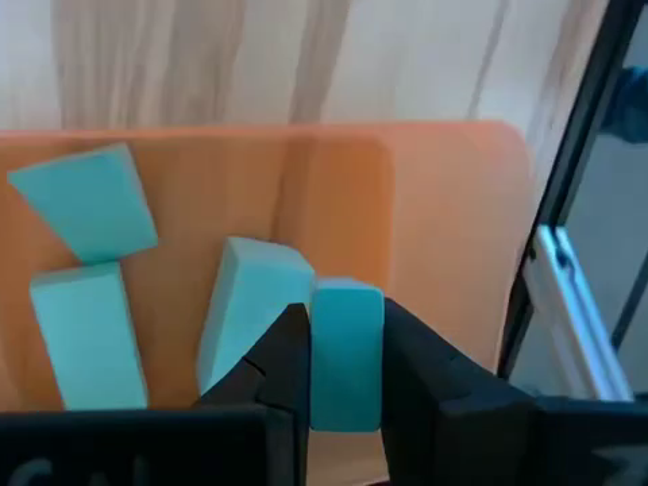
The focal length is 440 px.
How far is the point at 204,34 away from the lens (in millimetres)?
157

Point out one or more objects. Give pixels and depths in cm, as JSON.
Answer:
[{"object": "light blue block", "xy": [344, 354], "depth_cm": 8.5}]

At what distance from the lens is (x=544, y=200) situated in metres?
0.241

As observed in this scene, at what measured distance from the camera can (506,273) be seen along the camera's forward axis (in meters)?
0.250

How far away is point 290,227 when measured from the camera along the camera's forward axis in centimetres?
19.3

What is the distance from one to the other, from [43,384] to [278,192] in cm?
12.7

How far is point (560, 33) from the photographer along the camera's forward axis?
21.3cm

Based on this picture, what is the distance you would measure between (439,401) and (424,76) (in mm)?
166

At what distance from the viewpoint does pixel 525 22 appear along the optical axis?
20.4cm

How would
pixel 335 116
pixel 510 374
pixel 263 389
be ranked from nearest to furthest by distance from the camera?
1. pixel 263 389
2. pixel 335 116
3. pixel 510 374

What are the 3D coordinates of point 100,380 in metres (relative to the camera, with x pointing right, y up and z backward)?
(-0.085, -0.052, -0.159)

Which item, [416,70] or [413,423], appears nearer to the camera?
[413,423]

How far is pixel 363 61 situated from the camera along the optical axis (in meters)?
0.182

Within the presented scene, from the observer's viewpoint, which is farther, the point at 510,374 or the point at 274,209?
the point at 510,374

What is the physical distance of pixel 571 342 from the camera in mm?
218

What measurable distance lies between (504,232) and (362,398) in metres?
0.182

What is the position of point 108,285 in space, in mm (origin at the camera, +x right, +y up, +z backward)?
(-78, -15, -152)

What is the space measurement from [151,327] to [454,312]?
158 millimetres
